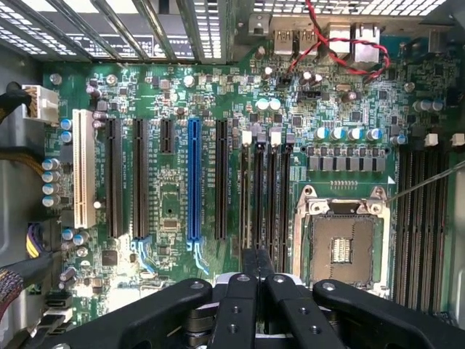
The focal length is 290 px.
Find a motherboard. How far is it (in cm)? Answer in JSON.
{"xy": [191, 165], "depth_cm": 20.8}
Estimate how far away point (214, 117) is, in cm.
21.6
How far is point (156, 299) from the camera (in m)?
0.095
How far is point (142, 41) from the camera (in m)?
0.213
